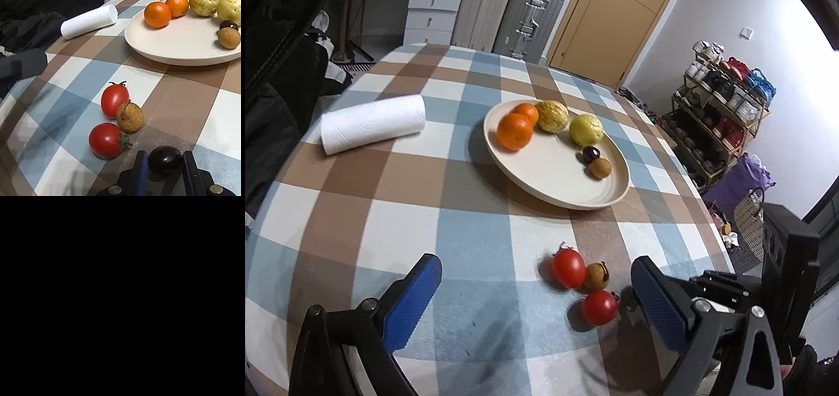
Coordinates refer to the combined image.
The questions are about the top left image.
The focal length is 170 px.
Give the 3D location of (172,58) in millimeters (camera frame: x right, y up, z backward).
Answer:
(53, 42, -173)

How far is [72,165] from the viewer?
0.566 feet

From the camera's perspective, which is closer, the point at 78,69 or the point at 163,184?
the point at 163,184

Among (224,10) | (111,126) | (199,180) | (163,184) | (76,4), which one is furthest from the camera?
(76,4)

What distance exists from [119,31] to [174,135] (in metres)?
0.237

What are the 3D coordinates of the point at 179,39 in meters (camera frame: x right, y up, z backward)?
(0.081, 0.086, -0.230)

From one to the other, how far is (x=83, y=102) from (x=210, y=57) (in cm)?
16.2

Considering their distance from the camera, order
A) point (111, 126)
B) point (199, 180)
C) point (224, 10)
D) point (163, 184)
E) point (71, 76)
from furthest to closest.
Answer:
point (71, 76)
point (224, 10)
point (111, 126)
point (163, 184)
point (199, 180)

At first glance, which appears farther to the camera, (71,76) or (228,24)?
(71,76)

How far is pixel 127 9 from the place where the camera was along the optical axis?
39.2cm

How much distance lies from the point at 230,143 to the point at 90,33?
1.114 feet

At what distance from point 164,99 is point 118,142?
6.8 cm

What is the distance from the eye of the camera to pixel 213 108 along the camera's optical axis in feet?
0.482

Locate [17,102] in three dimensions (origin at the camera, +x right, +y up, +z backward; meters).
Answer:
(-0.215, -0.004, -0.311)

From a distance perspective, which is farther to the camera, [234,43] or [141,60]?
[141,60]

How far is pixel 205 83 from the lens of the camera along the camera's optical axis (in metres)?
0.168

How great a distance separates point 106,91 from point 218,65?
5.15 inches

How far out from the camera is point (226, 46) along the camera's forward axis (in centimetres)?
17.9

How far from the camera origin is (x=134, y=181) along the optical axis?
86mm

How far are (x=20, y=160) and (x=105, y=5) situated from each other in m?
0.477

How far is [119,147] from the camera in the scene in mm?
146

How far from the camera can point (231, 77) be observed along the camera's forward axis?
0.524ft

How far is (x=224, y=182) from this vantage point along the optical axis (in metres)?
0.104
